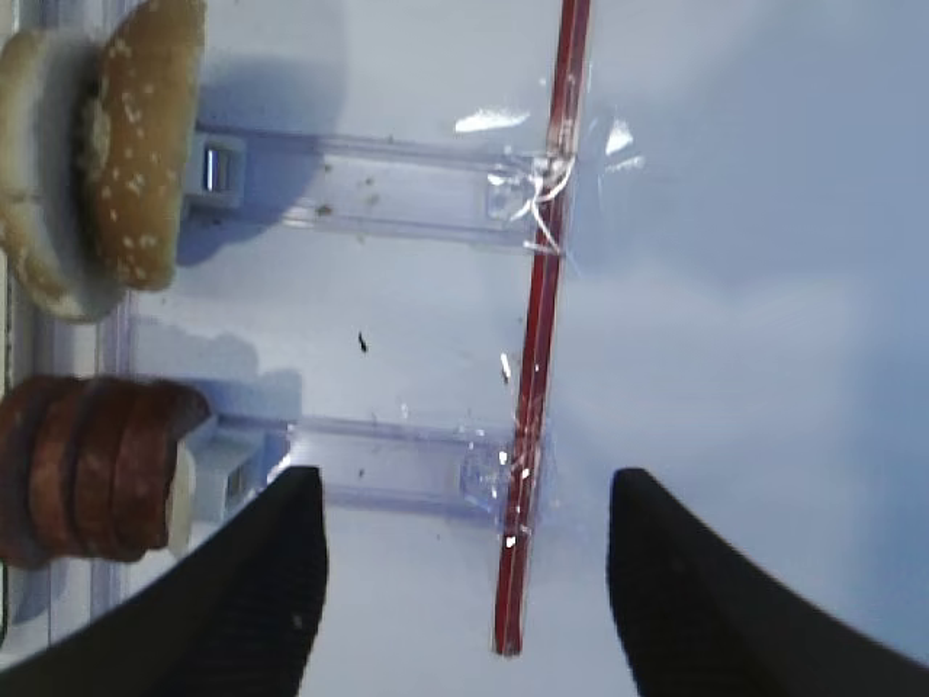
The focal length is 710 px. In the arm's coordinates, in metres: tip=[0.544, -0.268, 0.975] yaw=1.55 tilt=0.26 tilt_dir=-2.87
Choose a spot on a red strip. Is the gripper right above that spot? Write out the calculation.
Red strip: pixel (511, 591)
Spot straight below the gripper: (495, 356)
Error right in the picture ≈ 0.008 m
Error up in the picture ≈ -0.098 m
Picture right, in the arm's axes = (cos(yaw), sin(yaw)) = (cos(1.55), sin(1.55)) = (0.021, 1.000)
Picture up, in the arm's axes = (-sin(yaw), cos(yaw)) = (-1.000, 0.021)
Move = error right * picture right + error up * picture up = 0.008 * (0.021, 1.000) + (-0.098) * (-1.000, 0.021) = (0.098, 0.006) m
New position = tip + move = (0.544, -0.268) + (0.098, 0.006) = (0.642, -0.262) m
Length of the move = sqrt(0.098^2 + 0.006^2) = 0.098 m
Lined up (within 0.02 m)? 0.098 >= 0.02, so no
